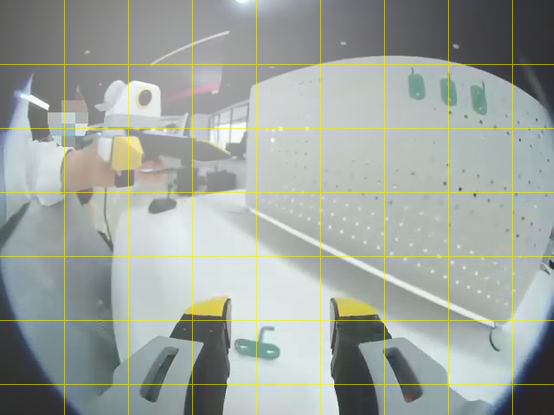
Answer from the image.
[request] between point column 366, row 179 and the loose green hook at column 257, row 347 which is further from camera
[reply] Point column 366, row 179.
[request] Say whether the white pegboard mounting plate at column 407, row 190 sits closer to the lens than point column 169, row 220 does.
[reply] Yes.
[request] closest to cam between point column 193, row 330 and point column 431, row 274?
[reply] Point column 193, row 330.
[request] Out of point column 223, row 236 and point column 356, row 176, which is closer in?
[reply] Point column 356, row 176.
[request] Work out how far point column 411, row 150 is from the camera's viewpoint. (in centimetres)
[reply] Approx. 19.8 cm.
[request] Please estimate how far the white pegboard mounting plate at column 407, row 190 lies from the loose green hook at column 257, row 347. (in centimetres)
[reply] Approx. 27.0 cm.
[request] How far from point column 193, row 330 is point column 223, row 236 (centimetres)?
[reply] Approx. 31.9 cm.
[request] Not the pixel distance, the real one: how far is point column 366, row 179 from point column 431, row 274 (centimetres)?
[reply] Approx. 18.7 cm.
